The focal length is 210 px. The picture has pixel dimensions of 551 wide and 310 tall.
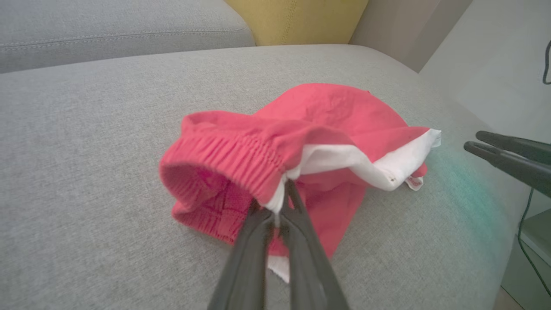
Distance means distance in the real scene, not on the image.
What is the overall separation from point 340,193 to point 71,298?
17.7 centimetres

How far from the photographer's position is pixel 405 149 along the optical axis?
193 mm

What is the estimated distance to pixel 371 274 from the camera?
163 mm

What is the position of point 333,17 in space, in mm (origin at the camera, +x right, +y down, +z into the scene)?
(158, -397, 556)

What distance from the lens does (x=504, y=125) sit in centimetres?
62.6

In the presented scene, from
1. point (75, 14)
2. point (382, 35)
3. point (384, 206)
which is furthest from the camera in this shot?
point (382, 35)

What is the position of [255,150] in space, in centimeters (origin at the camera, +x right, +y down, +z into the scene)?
(-0.8, -0.5, 8.0)

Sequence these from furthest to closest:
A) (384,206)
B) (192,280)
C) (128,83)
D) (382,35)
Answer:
(382,35) → (128,83) → (384,206) → (192,280)

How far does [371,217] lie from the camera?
192 millimetres

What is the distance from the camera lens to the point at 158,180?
159mm

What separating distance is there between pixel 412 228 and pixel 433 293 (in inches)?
2.17

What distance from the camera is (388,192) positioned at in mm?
216

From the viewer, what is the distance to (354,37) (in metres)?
0.69

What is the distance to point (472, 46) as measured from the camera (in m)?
0.63

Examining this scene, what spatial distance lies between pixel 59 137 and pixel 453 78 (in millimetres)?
990

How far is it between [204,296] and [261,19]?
63.8 cm

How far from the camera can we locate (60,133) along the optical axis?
165 millimetres

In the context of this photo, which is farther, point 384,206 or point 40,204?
point 384,206

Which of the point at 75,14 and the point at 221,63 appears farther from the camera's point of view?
the point at 75,14

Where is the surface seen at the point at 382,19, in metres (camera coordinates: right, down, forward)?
(0.321, -0.433, 0.610)

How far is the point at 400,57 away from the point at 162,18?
25.19 inches

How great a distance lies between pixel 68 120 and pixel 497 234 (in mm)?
474

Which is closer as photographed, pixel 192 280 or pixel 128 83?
pixel 192 280
